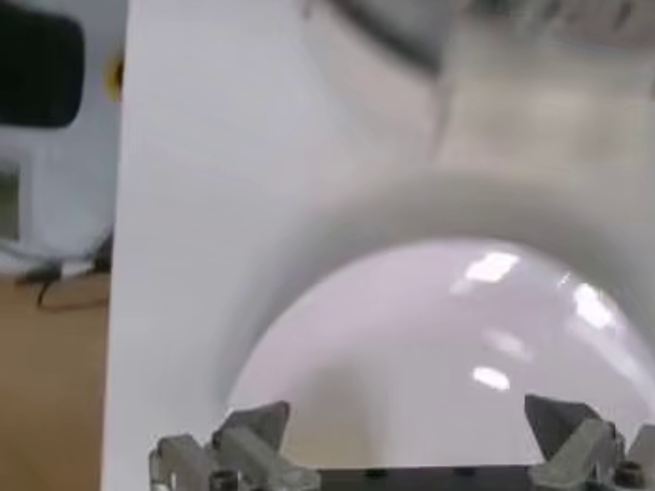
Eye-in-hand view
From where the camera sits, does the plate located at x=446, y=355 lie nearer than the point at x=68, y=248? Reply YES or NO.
YES
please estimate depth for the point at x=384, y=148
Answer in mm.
Approximately 443 millimetres.
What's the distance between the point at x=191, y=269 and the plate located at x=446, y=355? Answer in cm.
Around 18.7 centimetres, point to point.
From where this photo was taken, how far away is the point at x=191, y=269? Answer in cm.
About 44.3 centimetres.
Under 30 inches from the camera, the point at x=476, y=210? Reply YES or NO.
YES
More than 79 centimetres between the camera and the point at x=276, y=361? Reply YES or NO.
NO
